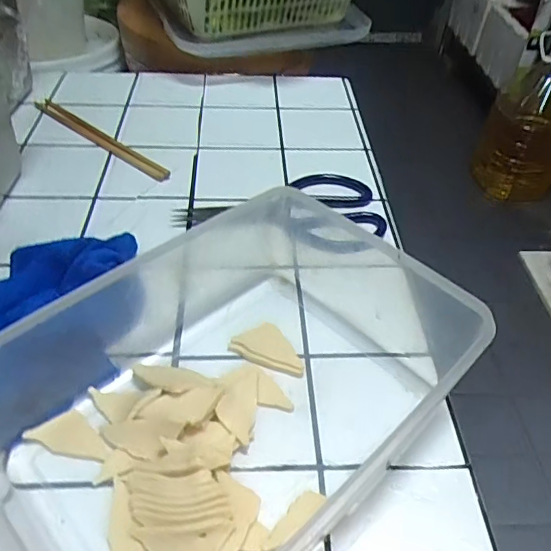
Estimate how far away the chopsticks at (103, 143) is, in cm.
61.2
